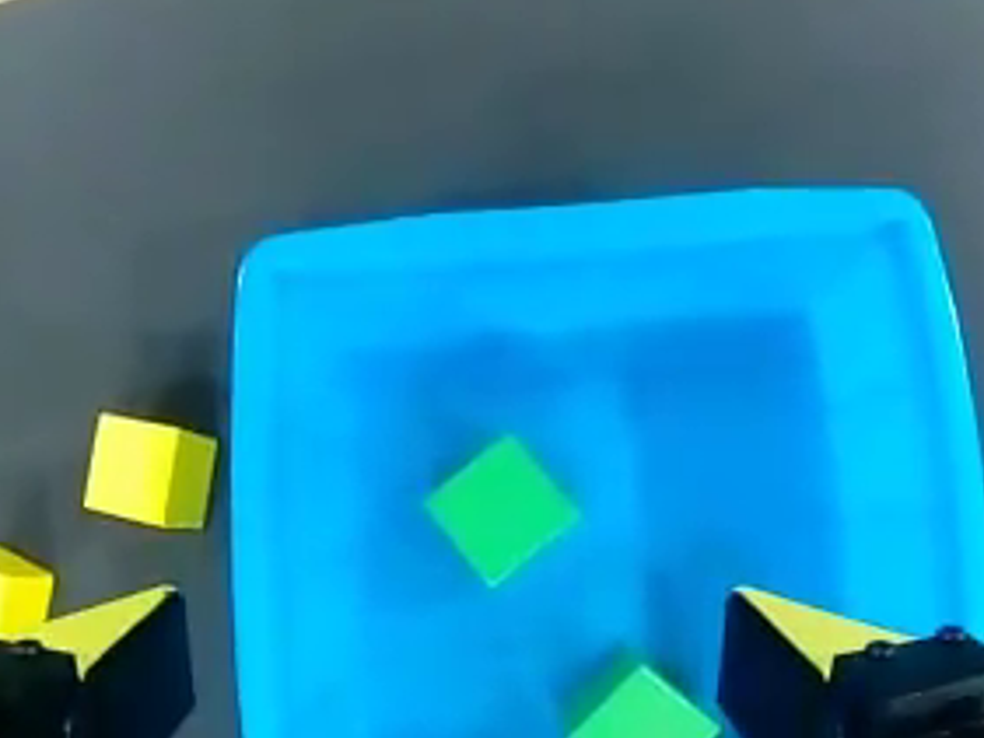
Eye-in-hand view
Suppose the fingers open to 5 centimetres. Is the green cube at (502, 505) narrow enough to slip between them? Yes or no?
Yes.
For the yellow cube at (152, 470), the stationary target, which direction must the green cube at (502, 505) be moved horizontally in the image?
Left.
